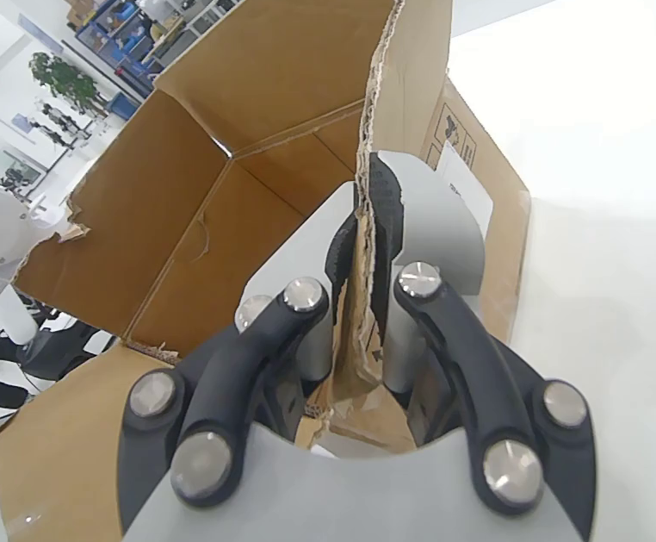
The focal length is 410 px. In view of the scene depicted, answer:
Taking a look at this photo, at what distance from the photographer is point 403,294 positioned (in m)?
0.085

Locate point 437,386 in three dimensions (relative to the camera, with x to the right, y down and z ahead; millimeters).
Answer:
(21, 23, 85)

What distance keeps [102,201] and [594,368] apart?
0.452 m

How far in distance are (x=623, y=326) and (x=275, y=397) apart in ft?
1.006

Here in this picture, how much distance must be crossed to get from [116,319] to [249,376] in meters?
0.412

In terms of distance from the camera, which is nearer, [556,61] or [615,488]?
[615,488]

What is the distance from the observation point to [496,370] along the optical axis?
72mm

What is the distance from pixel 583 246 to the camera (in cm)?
33.9

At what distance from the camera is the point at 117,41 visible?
5208 mm

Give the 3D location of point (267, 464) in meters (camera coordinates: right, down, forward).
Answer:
(-0.009, 0.028, 0.066)

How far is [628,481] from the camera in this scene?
0.252 meters

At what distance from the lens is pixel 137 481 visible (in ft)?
0.227

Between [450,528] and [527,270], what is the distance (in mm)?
348

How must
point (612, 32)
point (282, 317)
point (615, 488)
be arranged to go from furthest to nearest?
point (612, 32)
point (615, 488)
point (282, 317)

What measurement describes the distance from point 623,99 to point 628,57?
0.194ft

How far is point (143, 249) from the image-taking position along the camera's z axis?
1.458 ft

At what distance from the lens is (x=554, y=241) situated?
35.8 cm

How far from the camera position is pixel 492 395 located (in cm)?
6.9

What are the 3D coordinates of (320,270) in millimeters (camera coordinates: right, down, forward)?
(-2, 0, 98)

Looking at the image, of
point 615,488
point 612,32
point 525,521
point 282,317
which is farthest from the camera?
point 612,32

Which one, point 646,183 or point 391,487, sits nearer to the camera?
point 391,487

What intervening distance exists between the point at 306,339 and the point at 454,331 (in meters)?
0.030

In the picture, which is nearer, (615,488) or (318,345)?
(318,345)
